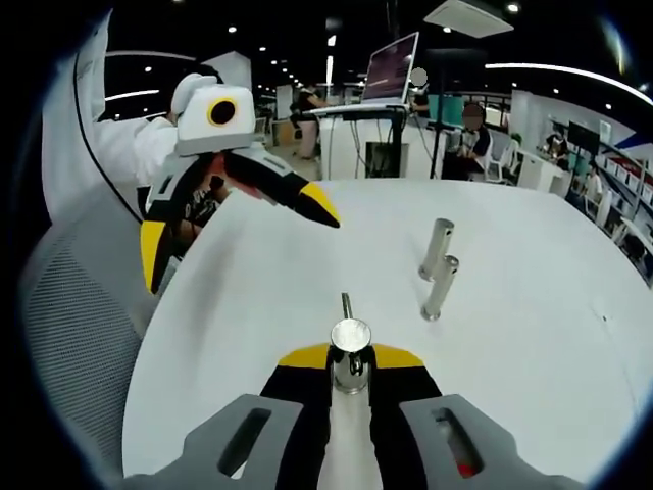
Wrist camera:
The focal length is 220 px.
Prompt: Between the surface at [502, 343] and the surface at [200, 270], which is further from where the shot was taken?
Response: the surface at [200, 270]

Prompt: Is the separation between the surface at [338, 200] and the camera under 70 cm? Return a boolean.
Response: true

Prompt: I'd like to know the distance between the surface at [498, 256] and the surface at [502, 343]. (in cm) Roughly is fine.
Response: approx. 14 cm

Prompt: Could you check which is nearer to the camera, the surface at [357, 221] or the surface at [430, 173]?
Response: the surface at [357, 221]

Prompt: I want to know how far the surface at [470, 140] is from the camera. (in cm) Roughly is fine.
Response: approx. 163 cm

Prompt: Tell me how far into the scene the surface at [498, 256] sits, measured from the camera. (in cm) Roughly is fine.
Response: approx. 24 cm

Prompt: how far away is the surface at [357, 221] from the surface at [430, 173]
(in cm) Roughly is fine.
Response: approx. 177 cm

